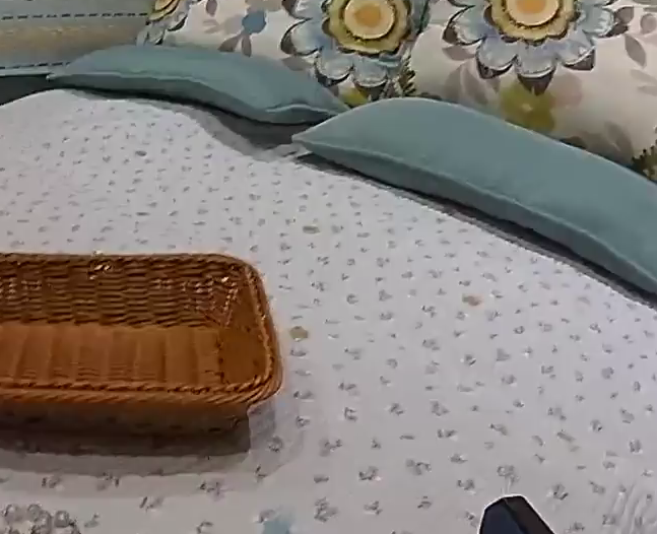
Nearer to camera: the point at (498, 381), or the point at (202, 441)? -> The point at (202, 441)
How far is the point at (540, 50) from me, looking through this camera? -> 97.6cm
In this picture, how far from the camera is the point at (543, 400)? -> 56.1cm
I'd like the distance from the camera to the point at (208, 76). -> 105.7cm
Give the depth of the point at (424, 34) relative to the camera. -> 112.1cm
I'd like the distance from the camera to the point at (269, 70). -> 109.6cm
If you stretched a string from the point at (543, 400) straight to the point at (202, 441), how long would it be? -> 32.8cm
